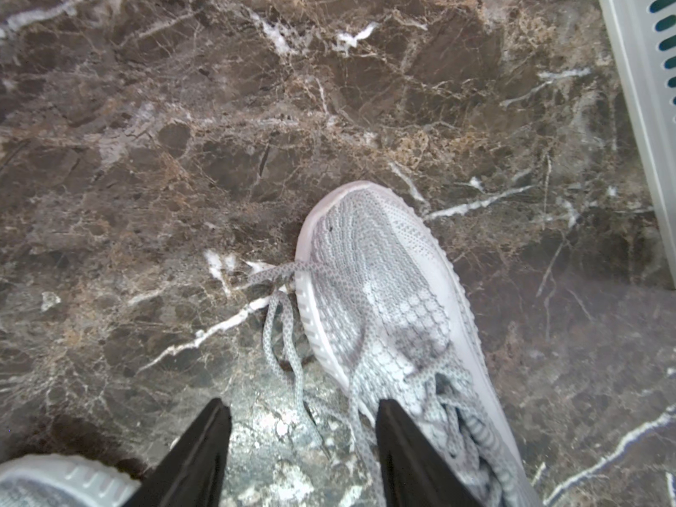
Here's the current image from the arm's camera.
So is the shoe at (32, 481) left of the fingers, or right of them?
Left
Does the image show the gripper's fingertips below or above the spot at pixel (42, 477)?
Above
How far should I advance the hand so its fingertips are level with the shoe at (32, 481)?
0.8 centimeters
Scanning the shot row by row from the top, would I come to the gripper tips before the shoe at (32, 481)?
Yes
